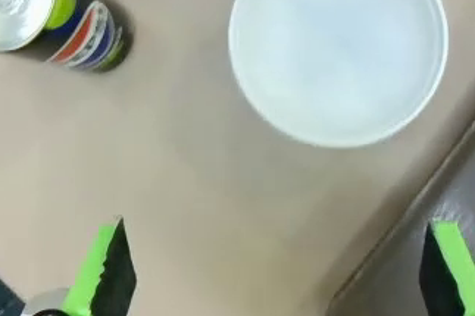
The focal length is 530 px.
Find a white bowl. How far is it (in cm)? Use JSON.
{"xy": [337, 36], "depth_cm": 31.3}
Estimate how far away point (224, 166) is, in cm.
31.7
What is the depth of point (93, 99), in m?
0.327
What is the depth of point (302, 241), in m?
0.311
